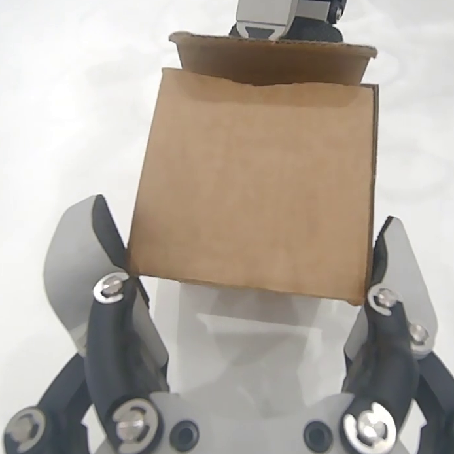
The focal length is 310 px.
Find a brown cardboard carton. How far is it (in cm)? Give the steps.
Pixel: (256, 190)
Endpoints: (245, 287), (276, 42)
Apparent size = sqrt((276 - 245)^2 + (287 - 42)^2) = 247 px
True size ≈ 8.2 cm
Distance from the camera = focal length * true size / apparent size = 310 * 8.2 / 247 = 10.3 cm
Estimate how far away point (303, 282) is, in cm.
9.4
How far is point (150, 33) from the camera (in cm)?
30.8
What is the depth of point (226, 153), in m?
0.112
